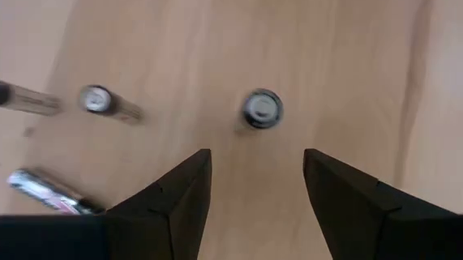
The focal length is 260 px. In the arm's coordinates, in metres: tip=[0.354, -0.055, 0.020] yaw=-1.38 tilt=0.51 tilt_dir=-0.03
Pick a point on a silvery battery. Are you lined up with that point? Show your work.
Silvery battery: pixel (1, 94)
Where the gripper would land: (249, 161)
Gap right in the image ~ -0.101 m
Gap up in the image ~ 0.026 m
Image right, in the arm's axes = (cos(yaw), sin(yaw)) = (cos(-1.38), sin(-1.38)) = (0.190, -0.982)
Image up, in the arm's axes = (-sin(yaw), cos(yaw)) = (0.982, 0.190)
Move = gap right * image right + gap up * image up = -0.101 * (0.190, -0.982) + 0.026 * (0.982, 0.190) = (0.006, 0.104) m
New position = tip + move = (0.354, -0.055) + (0.006, 0.104) = (0.360, 0.049) m
Length of the move = sqrt(0.006**2 + 0.104**2) = 0.104 m
Lined up (within 0.02 m)? 0.104 >= 0.02, so no
